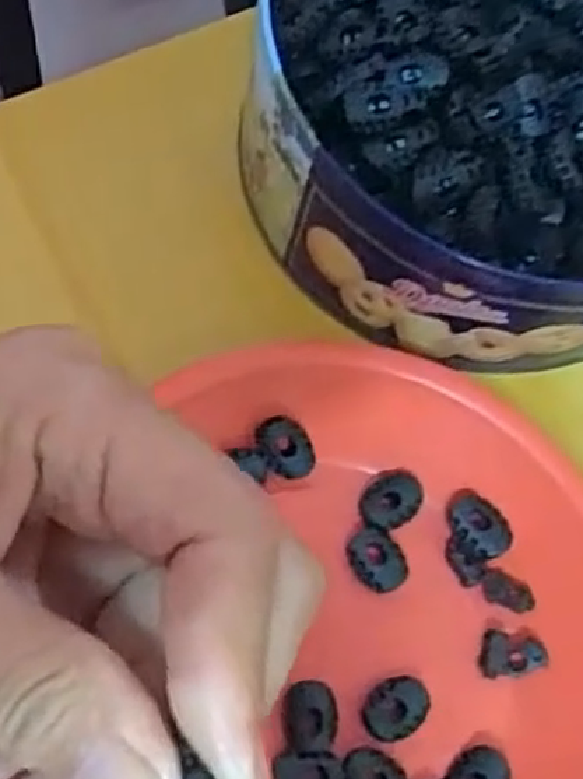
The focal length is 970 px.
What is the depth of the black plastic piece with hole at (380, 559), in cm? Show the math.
Edges: (377, 529), (377, 594)
Physical span ≈ 2.2 cm
Span in pixels = 594 - 529 = 65 px
Depth = focal length * physical span / span in pixels = 970 * 2.2 / 65 = 32.8 cm
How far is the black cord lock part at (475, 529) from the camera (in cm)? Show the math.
Edges: (477, 493), (477, 557)
Physical span ≈ 2.2 cm
Span in pixels = 557 - 493 = 64 px
Depth = focal length * physical span / span in pixels = 970 * 2.2 / 64 = 33.3 cm
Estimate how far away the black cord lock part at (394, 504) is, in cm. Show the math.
Edges: (358, 500), (423, 499)
Physical span ≈ 2.2 cm
Span in pixels = sqrt((423 - 358)^2 + (500 - 499)^2) = 65 px
Depth = focal length * physical span / span in pixels = 970 * 2.2 / 65 = 32.8 cm
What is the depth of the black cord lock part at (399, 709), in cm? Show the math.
Edges: (360, 708), (430, 708)
Physical span ≈ 2.2 cm
Span in pixels = 430 - 360 = 70 px
Depth = focal length * physical span / span in pixels = 970 * 2.2 / 70 = 30.5 cm
